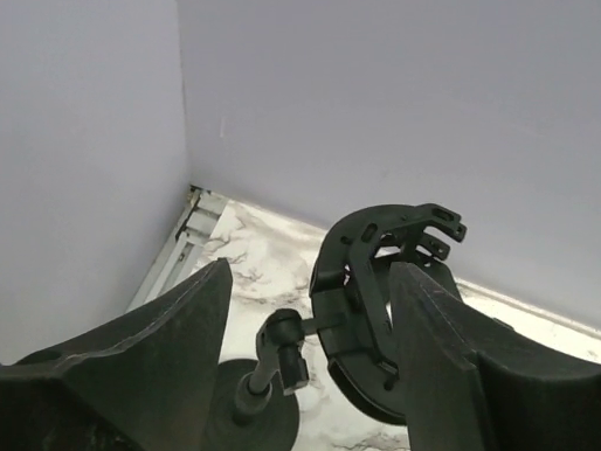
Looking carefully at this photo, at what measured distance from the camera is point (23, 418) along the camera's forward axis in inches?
2.05

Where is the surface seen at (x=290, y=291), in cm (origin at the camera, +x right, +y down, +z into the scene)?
(-1.0, 7.3, 51.4)

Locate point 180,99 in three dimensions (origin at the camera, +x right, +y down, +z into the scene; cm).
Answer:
(-11.7, -12.3, 45.5)

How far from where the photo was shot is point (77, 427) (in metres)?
0.062

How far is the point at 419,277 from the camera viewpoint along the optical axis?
123 millimetres

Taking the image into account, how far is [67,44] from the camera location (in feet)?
0.877

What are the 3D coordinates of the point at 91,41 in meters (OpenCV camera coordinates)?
(-0.129, -0.114, 0.288)

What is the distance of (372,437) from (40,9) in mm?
435

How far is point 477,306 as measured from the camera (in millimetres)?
544

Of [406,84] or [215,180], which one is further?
[215,180]

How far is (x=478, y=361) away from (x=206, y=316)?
74mm

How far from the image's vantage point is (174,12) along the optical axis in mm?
376

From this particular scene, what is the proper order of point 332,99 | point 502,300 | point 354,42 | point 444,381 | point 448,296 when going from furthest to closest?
1. point 502,300
2. point 332,99
3. point 354,42
4. point 448,296
5. point 444,381

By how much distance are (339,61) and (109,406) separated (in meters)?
0.344

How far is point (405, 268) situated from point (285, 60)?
0.298 meters

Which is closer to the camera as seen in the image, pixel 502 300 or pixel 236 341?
pixel 236 341

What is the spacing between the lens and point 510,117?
357mm

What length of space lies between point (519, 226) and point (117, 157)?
15.11 inches

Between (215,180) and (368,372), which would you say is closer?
(368,372)

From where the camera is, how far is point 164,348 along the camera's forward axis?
0.092m

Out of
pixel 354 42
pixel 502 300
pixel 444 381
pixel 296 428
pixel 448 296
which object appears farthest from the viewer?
pixel 502 300

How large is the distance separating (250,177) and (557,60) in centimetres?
33.4

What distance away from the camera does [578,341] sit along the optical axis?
541mm
